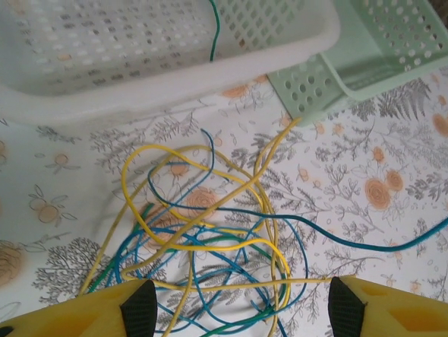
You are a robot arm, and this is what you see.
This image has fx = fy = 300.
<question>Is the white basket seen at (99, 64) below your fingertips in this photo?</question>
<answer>no</answer>
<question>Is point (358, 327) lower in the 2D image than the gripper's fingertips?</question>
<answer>yes</answer>
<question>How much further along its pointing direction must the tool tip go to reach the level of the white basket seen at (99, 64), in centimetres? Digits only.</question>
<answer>20.4</answer>
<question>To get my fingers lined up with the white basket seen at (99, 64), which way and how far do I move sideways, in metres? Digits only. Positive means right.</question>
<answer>-0.123</answer>
